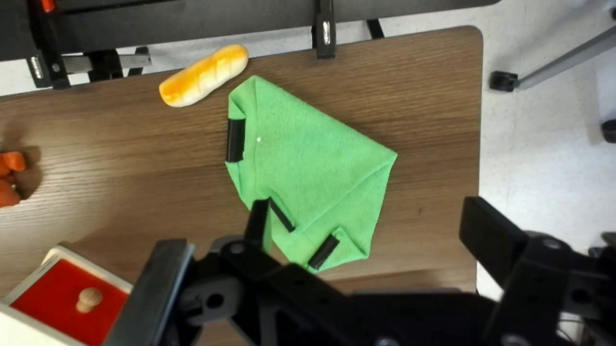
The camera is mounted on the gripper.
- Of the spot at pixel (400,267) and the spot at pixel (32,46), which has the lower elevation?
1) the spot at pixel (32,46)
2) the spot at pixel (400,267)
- 2) the spot at pixel (400,267)
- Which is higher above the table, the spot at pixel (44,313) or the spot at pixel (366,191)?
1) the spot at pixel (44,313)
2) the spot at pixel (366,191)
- 1) the spot at pixel (44,313)
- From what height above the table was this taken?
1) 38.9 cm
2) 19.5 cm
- 1) 38.9 cm
